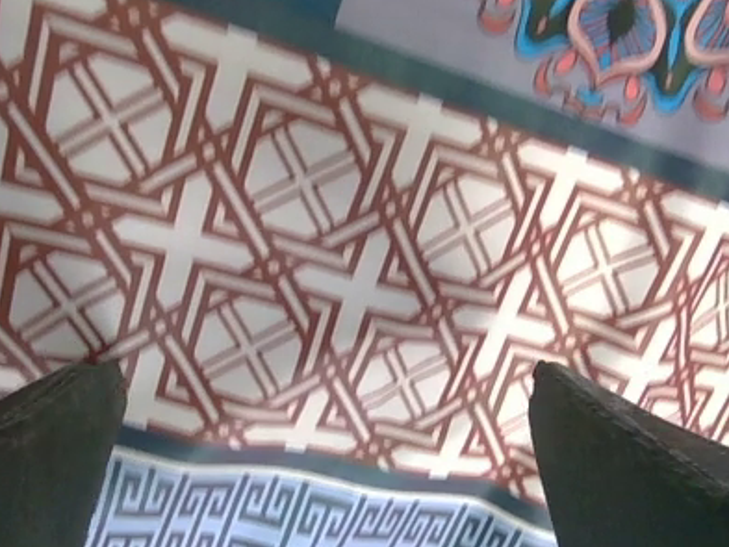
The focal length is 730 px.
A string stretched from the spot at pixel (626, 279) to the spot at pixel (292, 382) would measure 8.1 centimetres.
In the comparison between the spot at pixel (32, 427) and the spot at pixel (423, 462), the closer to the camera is the spot at pixel (32, 427).
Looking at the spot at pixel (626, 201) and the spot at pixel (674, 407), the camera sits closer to the spot at pixel (626, 201).
